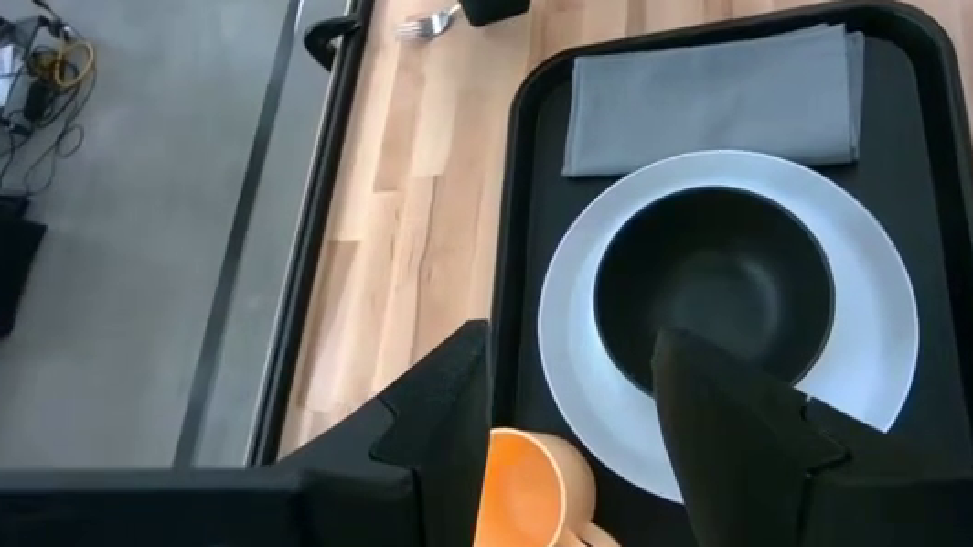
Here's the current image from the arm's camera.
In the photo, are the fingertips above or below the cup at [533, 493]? above
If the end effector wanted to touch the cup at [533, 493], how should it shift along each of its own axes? 1mm to the left, 263mm down and 247mm forward
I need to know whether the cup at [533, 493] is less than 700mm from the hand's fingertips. yes
